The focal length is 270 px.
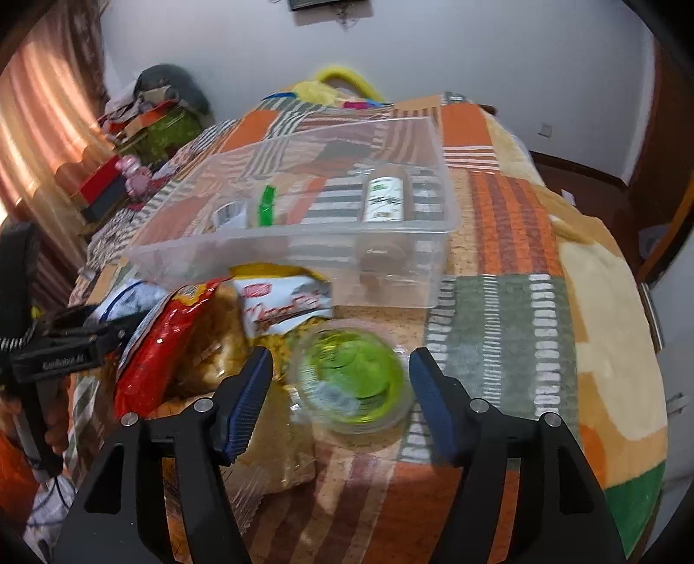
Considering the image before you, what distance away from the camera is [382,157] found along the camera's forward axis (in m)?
0.241

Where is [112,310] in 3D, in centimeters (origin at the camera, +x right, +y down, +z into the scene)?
(-18.0, 1.8, 15.6)

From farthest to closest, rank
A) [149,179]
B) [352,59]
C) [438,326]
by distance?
[352,59], [149,179], [438,326]

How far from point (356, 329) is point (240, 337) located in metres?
0.072

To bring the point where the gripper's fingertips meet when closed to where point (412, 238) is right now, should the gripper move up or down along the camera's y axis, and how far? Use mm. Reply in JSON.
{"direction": "up", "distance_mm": 59}

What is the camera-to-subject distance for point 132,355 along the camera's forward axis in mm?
110

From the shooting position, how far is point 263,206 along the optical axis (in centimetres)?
20.8

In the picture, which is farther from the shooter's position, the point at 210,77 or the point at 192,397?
the point at 210,77

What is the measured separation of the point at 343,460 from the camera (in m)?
0.115

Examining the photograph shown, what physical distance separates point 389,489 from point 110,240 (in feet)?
3.229

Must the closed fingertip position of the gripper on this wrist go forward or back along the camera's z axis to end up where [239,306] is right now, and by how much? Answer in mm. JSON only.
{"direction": "forward", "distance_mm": 30}

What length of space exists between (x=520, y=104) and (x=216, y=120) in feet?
6.402

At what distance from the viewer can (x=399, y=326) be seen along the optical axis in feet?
0.533

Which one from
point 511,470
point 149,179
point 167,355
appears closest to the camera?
point 511,470

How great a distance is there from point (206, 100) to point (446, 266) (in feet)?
6.155

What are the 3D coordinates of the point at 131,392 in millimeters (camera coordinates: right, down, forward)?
(-105, 53, 98)

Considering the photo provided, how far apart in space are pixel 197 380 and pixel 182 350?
20 mm

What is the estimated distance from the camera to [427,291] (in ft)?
0.498

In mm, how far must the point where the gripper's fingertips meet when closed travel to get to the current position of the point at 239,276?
84

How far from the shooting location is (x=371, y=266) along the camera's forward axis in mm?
141

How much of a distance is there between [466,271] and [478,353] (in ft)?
0.202

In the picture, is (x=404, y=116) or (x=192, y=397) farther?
(x=404, y=116)

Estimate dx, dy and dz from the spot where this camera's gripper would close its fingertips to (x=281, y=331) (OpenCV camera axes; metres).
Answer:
(-0.034, -0.012, 0.020)

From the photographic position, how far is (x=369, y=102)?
67.0cm

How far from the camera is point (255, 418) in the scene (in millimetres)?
81

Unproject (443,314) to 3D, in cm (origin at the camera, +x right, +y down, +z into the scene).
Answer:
(6.6, 1.7, 16.0)

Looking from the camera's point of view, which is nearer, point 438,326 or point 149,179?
point 438,326
